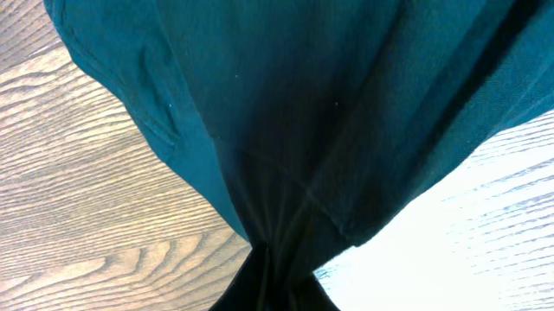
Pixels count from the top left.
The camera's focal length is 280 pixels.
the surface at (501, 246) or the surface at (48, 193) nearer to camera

the surface at (501, 246)

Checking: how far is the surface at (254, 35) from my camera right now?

16.7 centimetres

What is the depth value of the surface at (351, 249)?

20.8 centimetres

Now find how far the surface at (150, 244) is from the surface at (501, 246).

26.4 centimetres

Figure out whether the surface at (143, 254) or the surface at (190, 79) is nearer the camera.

the surface at (190, 79)

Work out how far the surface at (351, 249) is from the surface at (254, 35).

16.1 centimetres

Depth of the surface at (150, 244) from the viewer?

23.4 centimetres

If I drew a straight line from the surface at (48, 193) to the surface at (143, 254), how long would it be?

9.3 centimetres

